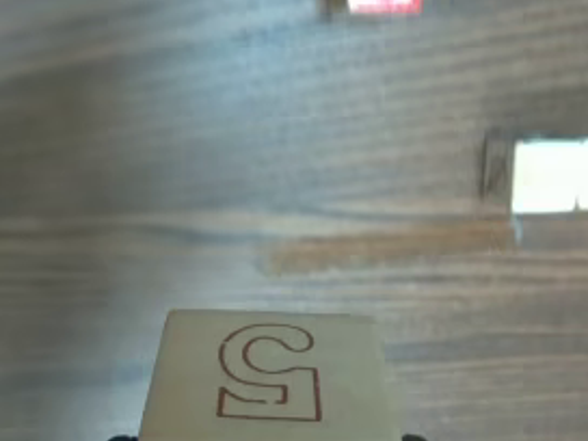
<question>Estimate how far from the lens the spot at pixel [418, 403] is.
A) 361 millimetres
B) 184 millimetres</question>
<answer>A) 361 millimetres</answer>
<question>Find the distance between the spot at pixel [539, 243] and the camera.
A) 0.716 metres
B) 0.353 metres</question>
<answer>B) 0.353 metres</answer>
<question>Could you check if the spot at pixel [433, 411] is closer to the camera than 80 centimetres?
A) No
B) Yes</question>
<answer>B) Yes</answer>
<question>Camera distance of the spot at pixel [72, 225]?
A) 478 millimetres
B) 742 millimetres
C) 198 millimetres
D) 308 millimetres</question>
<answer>D) 308 millimetres</answer>
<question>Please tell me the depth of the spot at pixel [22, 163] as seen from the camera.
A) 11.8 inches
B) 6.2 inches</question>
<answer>A) 11.8 inches</answer>
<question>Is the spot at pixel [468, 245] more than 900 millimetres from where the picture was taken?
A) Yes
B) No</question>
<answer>B) No</answer>
